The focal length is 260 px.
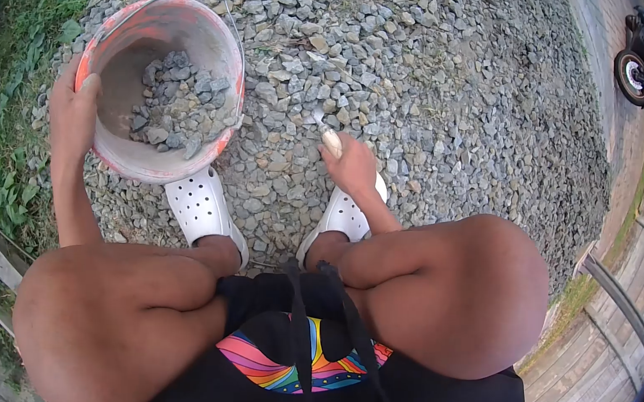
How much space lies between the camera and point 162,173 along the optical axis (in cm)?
27.9

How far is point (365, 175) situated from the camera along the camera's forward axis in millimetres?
430

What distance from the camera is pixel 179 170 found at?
0.990ft

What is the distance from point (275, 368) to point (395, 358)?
3.48 inches

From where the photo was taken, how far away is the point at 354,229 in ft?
1.62

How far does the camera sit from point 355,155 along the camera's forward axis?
0.43 meters

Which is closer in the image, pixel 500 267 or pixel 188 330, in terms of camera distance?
pixel 500 267

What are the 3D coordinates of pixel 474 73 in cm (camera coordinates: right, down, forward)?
(39.3, -31.2, 50.8)

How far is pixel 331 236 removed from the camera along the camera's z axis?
48.1 cm

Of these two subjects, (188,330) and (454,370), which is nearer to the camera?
(454,370)

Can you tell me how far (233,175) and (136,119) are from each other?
0.22 metres

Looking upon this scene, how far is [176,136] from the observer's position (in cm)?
32.9

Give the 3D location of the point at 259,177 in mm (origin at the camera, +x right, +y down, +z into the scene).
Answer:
(-124, -46, 501)

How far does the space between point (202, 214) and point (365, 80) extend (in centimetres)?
39.4

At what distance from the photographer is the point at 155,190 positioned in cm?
45.1

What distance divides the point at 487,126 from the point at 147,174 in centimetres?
71.4

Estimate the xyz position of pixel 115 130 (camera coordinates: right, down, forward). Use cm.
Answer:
(-34.2, -11.5, 31.6)

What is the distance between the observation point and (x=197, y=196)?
42.2 centimetres

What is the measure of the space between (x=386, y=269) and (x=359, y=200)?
0.22 meters

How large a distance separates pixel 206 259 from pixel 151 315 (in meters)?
0.21
